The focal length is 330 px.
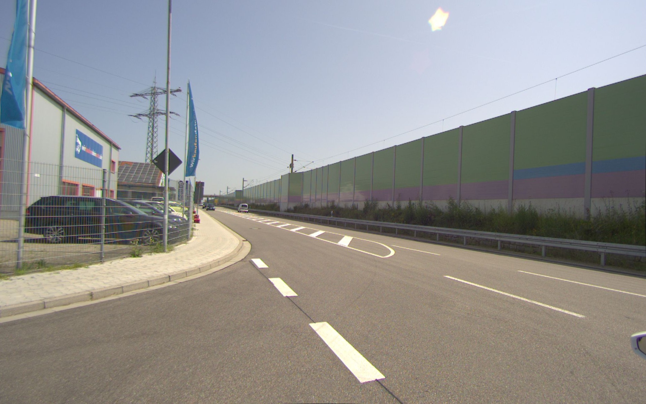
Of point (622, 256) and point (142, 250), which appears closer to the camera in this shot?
point (142, 250)

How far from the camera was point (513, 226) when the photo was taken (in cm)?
1581

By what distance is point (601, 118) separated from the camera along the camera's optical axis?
13934 mm

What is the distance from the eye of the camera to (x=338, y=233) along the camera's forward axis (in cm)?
1795

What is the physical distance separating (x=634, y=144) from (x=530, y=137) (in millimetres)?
4413

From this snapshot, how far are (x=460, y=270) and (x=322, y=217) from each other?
2796 cm

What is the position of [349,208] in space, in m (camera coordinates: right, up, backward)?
(2.47, -0.45, -34.46)

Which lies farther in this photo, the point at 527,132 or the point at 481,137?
the point at 481,137

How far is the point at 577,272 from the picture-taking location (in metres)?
8.82

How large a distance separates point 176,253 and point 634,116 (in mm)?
17166

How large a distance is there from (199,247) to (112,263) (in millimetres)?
3178

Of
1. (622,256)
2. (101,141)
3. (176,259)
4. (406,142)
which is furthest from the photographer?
(101,141)

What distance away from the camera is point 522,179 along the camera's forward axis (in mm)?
17167

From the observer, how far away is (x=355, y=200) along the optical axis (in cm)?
3431

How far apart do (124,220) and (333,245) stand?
23.1ft

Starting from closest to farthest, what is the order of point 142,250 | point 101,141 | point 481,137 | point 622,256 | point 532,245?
point 142,250 < point 622,256 < point 532,245 < point 481,137 < point 101,141

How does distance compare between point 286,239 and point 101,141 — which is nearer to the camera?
point 286,239

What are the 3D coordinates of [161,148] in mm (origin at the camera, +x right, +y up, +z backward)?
(-4705, 1528, -9500)

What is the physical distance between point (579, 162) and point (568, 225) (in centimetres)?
278

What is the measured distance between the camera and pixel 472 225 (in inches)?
728

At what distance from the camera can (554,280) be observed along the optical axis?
7.31 meters

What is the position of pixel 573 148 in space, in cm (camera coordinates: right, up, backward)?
(1114, 240, -1486)

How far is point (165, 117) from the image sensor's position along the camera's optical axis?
943 cm
